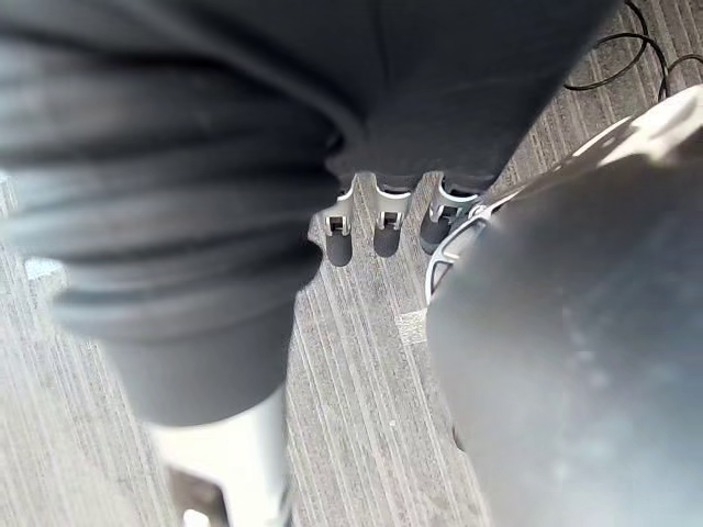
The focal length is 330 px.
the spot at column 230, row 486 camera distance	0.07 meters.
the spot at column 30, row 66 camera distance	0.04 meters.
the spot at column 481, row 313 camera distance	0.09 meters.
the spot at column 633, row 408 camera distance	0.07 meters.
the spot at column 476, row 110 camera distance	0.08 meters.
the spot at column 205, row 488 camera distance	0.07 meters.
